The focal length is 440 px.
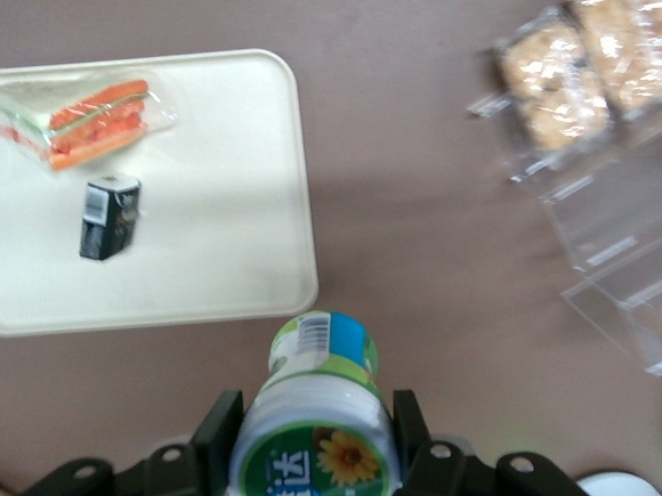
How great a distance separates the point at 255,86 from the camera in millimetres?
419

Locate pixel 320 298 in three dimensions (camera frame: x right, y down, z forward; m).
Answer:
(-0.012, 0.056, 0.492)

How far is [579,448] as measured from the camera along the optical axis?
0.557 meters

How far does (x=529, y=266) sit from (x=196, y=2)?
16.59 inches

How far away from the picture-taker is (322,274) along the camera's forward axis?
1.582ft

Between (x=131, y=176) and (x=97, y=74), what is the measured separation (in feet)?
0.315

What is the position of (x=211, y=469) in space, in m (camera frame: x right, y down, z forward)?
(-0.031, 0.058, 0.114)

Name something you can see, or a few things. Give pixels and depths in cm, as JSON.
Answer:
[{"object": "green gum", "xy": [312, 429], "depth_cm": 13.1}]

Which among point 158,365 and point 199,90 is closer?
point 199,90

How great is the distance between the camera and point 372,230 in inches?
18.33

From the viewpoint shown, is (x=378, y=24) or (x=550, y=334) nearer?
(x=378, y=24)

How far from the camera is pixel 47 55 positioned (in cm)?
41.6

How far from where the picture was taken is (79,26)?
408mm

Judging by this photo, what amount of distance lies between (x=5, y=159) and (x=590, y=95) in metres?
0.551

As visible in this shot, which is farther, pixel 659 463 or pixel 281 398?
pixel 659 463

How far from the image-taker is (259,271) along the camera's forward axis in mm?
479

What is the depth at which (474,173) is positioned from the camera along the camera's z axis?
444 millimetres

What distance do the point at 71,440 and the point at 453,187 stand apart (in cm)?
56.1
